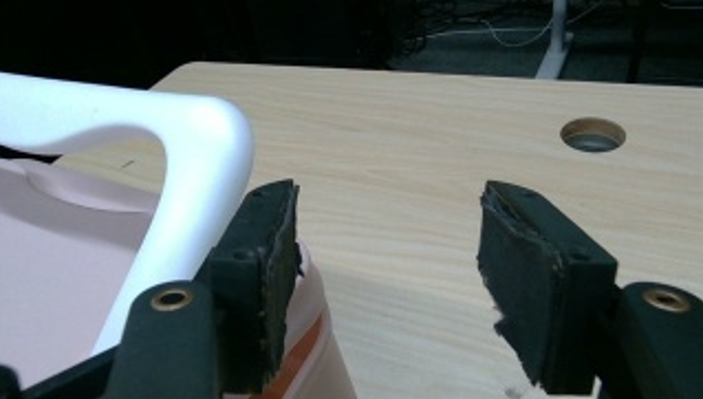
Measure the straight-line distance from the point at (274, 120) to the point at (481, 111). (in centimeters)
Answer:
21.7
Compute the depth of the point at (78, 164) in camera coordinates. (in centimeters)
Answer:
53.2
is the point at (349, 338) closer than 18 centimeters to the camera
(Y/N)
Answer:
N.
